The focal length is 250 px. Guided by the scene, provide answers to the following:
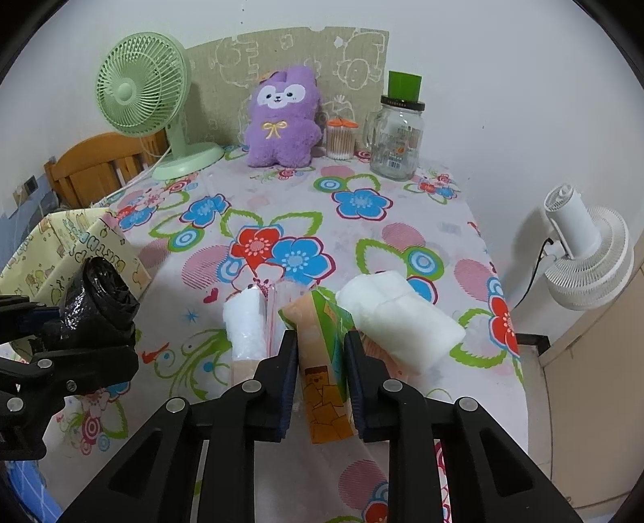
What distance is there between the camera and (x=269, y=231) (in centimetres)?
28.6

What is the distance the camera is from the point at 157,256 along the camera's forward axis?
0.254 m

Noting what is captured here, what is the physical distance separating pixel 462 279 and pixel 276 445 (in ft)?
0.766

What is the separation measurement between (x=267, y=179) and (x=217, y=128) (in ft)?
0.953

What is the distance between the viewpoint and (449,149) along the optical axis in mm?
460

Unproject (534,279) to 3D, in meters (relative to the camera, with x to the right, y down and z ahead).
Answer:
(0.512, 0.035, 0.436)

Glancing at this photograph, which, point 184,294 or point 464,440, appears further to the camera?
point 184,294

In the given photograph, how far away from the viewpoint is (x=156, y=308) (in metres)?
0.202

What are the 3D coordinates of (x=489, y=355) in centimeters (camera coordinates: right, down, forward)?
(14.8, 8.0, 17.2)

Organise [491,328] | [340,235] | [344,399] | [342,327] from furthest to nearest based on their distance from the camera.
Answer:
[340,235] → [491,328] → [342,327] → [344,399]

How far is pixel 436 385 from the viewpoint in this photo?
0.158 m

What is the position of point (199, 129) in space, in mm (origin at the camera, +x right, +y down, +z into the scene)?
(-311, -343, 521)

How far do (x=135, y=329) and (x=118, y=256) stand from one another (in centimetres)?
7.2

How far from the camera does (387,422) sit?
0.205 ft

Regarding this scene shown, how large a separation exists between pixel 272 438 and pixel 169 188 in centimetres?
46.9

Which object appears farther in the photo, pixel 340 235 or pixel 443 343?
pixel 340 235

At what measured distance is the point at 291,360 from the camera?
94 millimetres

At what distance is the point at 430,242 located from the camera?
0.279 m

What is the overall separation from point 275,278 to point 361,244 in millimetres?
102

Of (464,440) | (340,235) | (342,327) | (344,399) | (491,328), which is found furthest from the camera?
(340,235)

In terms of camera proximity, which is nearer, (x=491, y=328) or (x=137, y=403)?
(x=137, y=403)

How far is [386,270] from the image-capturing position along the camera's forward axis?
0.244m

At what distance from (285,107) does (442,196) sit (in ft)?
1.008
